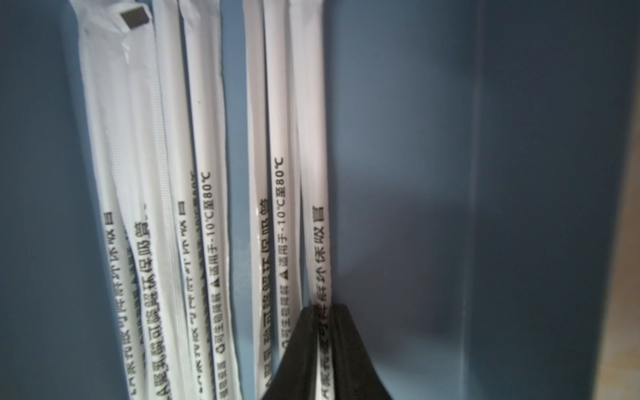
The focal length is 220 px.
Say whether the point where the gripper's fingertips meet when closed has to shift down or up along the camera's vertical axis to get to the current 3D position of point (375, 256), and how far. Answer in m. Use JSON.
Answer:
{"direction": "up", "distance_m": 0.026}

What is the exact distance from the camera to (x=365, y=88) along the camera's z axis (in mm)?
91

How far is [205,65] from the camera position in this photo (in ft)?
0.300

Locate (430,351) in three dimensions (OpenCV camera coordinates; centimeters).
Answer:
(5.0, 6.5, 10.2)

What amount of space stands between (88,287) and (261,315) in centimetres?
8.0

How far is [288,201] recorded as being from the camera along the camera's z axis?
0.098 meters

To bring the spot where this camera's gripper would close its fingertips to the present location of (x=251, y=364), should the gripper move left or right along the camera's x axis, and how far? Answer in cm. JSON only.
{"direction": "left", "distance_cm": 3.4}

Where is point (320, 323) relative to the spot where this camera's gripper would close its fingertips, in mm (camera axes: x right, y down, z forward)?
(-1, 2, 4)

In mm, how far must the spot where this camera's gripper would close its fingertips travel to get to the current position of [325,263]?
24

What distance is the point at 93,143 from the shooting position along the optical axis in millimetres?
96

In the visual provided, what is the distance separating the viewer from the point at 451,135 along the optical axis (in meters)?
0.090

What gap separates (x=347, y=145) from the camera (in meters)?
0.095

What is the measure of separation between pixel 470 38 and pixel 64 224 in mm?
178

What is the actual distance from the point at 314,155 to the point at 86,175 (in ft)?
0.338

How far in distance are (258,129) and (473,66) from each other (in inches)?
3.42

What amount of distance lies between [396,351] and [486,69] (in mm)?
116

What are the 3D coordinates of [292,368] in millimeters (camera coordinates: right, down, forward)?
(-8, 46, 65)

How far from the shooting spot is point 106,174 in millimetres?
98

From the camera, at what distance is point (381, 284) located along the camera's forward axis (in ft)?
0.332

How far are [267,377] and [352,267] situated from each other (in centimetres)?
6.4

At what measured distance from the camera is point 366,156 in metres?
0.095

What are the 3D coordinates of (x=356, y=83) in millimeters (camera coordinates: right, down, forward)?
(15, -43, 91)
